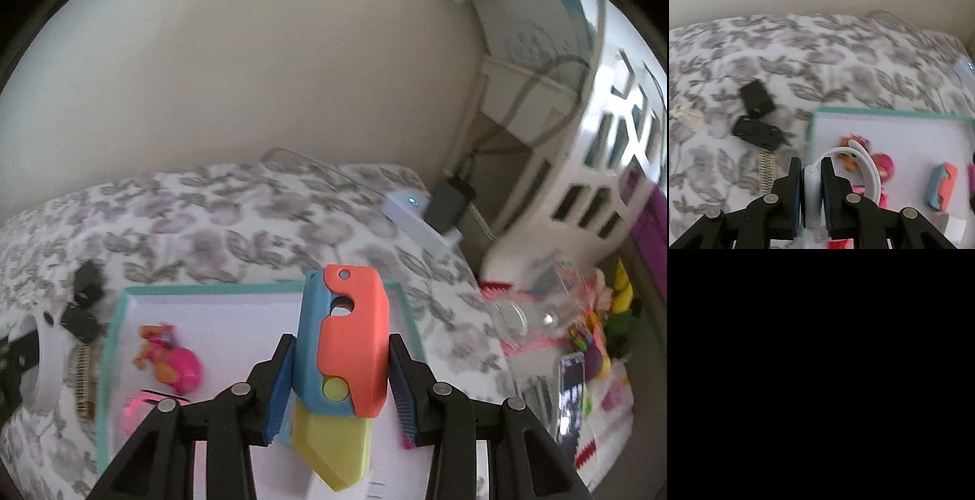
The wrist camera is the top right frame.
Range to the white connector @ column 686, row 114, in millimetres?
Maybe 237 mm.
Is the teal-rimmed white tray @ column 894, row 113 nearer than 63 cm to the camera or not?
yes
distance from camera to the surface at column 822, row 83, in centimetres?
Somewhere near 30.6 cm.
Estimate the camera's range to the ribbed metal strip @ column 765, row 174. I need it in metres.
It's about 0.227 m away.
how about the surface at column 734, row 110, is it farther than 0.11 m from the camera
yes
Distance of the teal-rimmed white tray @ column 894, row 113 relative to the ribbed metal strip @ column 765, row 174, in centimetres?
I'd say 19.8 cm.
